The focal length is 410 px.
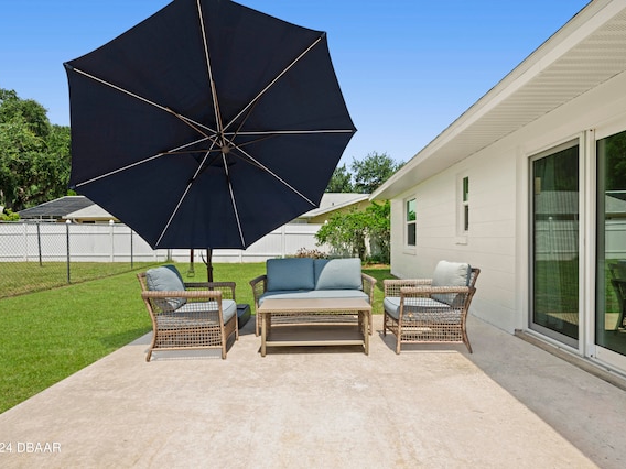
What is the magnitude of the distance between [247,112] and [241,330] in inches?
121

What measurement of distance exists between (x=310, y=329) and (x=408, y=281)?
140cm

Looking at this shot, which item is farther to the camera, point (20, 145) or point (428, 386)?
point (20, 145)

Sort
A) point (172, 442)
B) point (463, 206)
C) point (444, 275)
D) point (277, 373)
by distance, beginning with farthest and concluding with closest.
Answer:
point (463, 206) > point (444, 275) > point (277, 373) > point (172, 442)

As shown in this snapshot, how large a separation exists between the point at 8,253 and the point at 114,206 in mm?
17019

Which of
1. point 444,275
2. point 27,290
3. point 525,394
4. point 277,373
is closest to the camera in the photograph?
point 525,394

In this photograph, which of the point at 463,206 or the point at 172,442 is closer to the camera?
the point at 172,442

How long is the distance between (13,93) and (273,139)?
122 feet

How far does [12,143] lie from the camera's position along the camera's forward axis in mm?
19271

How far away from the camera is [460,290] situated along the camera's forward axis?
436 cm

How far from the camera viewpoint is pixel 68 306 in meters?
7.56

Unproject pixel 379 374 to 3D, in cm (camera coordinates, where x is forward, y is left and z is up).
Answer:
(378, -62, -131)

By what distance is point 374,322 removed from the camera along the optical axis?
244 inches

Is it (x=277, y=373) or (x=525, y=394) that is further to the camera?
(x=277, y=373)

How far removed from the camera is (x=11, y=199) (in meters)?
31.7

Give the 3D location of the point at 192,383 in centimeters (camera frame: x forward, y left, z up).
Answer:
(364, 106, -132)

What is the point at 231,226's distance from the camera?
214 inches

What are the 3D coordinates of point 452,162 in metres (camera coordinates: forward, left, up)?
(7.31, -2.52, 1.30)

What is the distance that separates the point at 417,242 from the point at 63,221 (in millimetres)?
23491

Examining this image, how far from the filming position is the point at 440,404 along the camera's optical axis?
306 centimetres

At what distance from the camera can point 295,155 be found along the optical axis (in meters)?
4.75

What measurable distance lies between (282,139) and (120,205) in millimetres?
1963

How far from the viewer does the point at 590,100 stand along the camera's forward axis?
12.0 ft
